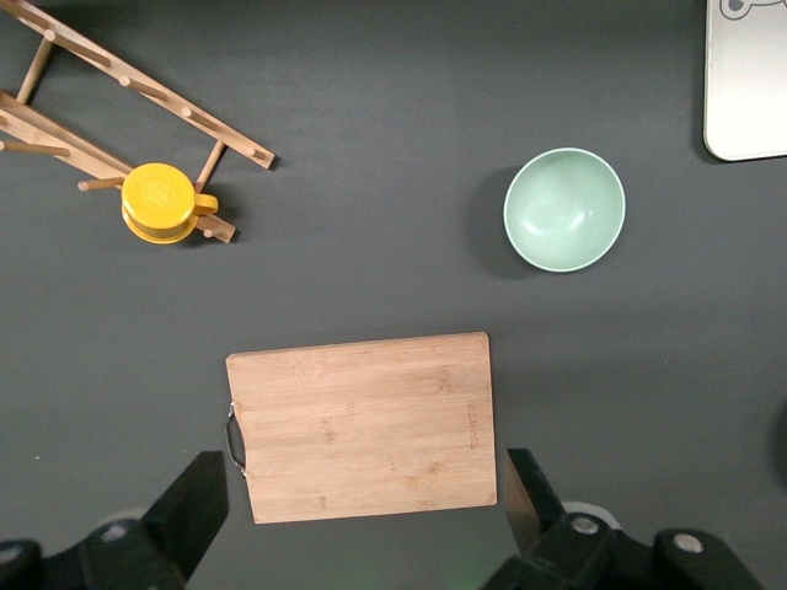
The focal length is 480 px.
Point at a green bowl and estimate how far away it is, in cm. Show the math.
Pixel: (563, 212)
Edge pixels: (520, 254), (609, 164)
Span in pixels = √((609 - 520)² + (254 - 164)²) = 127 px
True span ≈ 13.7 cm
Depth = focal length · true span / span in pixels = 480 · 13.7 / 127 = 51.8 cm
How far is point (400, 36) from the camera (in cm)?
53.8
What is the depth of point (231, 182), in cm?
56.8
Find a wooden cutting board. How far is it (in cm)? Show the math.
Pixel: (364, 429)
Edge pixels: (244, 439), (491, 418)
Span in pixels = √((491 - 244)² + (439 - 418)²) = 248 px
True span ≈ 32.2 cm
Depth = focal length · true span / span in pixels = 480 · 32.2 / 248 = 62.3 cm
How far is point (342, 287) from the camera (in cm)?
59.3
